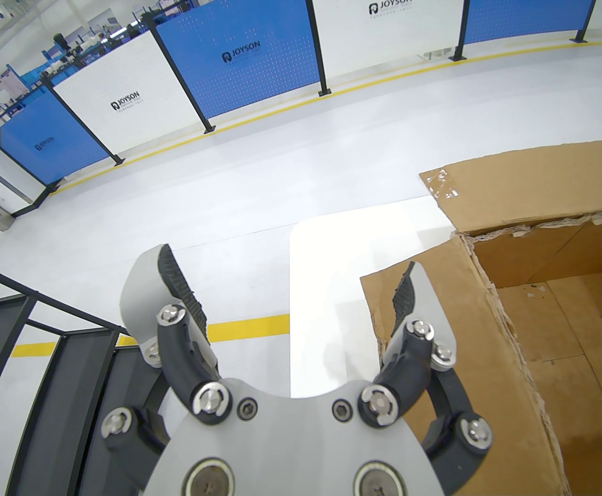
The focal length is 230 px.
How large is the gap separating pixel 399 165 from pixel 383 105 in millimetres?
924

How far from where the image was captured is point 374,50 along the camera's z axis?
2158 millimetres

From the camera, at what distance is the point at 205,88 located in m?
2.35

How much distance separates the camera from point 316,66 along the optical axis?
88.58 inches

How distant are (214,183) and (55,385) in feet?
5.45

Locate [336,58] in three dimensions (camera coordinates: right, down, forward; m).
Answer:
(0.454, -1.981, 2.202)

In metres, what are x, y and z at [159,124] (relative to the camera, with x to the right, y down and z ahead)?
(-1.581, -1.545, 2.614)

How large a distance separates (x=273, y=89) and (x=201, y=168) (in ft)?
3.90

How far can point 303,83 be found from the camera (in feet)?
7.76

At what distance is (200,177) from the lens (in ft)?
6.92

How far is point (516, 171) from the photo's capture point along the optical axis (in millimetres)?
255

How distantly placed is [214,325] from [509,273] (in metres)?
1.22

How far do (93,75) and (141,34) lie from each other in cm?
72.0

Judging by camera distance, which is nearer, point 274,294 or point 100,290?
point 274,294

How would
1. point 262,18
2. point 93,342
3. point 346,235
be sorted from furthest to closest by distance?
point 262,18 → point 93,342 → point 346,235

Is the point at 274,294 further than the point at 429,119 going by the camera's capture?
No

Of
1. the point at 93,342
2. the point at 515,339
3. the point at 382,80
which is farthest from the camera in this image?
the point at 382,80

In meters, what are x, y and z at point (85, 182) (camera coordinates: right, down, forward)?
(-2.753, -0.947, 2.862)

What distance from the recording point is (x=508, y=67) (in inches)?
76.59

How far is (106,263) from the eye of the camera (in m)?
1.76

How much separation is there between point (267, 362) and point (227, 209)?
45.77 inches

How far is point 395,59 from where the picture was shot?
2.24 m

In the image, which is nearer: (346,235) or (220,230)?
(346,235)
